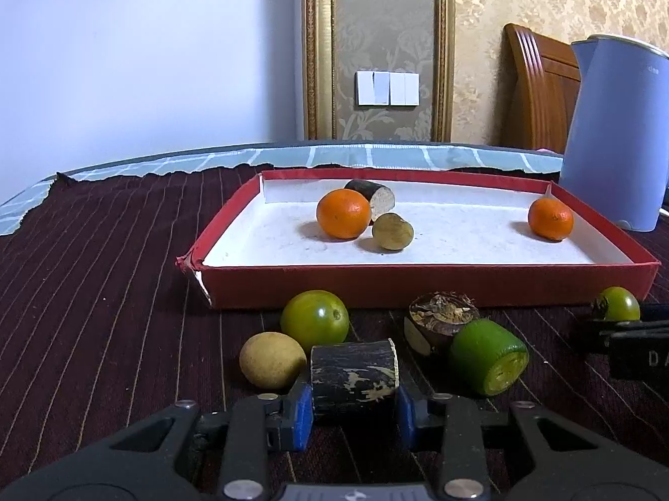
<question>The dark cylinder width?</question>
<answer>32 millimeters</answer>
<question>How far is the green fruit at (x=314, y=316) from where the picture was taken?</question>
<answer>179 millimeters</answer>
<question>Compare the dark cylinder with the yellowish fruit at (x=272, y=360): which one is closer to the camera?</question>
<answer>the dark cylinder</answer>
